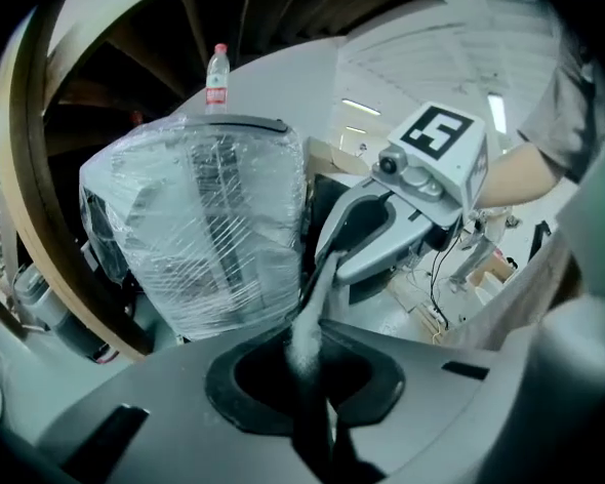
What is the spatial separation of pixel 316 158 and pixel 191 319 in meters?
1.58

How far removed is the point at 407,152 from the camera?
0.10 meters

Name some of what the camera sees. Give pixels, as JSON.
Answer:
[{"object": "red label", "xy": [216, 95]}]

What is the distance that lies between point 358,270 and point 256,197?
0.36 meters

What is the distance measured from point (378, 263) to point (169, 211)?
0.42 m

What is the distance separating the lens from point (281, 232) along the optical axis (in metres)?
0.52

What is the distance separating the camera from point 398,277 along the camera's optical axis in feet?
5.05

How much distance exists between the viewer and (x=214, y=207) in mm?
351

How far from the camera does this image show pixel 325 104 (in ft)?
4.59

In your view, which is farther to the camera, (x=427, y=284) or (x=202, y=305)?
(x=427, y=284)

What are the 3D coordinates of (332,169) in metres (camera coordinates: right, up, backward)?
(0.257, 0.608, -1.229)

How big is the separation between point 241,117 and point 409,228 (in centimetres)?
44.3

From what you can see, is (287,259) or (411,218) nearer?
(411,218)

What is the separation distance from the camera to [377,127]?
141.99 inches

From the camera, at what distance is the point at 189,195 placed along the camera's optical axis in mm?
302

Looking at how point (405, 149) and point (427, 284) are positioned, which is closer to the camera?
point (405, 149)

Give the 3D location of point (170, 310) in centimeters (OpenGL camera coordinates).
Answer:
(-48.3, -25.0, -43.1)

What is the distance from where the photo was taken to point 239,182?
1.176 ft
